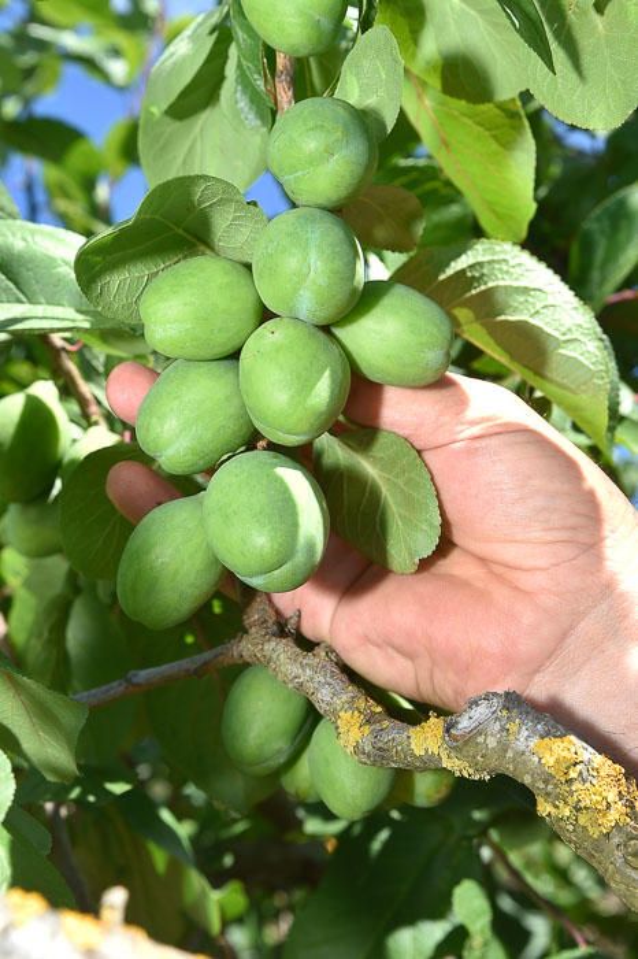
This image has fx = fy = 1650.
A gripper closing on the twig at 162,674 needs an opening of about 0.006 m.
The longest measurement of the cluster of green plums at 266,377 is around 0.154 m.
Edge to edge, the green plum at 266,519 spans 0.034 m.
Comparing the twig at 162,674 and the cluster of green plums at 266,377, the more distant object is the twig.
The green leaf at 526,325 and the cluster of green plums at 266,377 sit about 0.145 m from each other.
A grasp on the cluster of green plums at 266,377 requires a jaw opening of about 0.082 m.
